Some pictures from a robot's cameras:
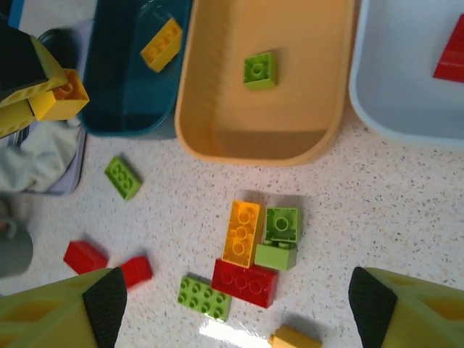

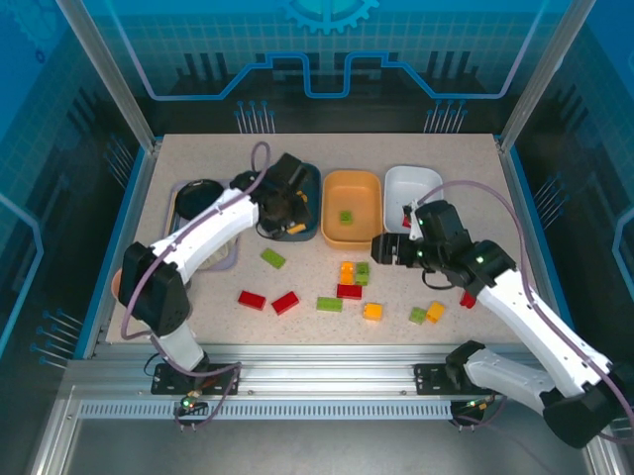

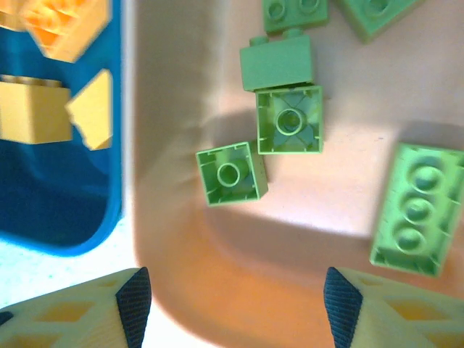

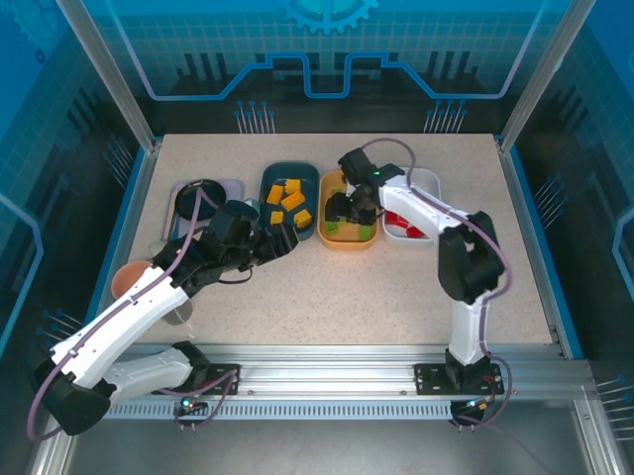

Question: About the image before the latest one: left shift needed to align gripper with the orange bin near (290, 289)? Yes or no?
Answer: no

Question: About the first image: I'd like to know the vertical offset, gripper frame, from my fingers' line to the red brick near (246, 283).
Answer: down by 14.7 cm

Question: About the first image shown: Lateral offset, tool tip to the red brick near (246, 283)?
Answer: right by 1.1 cm

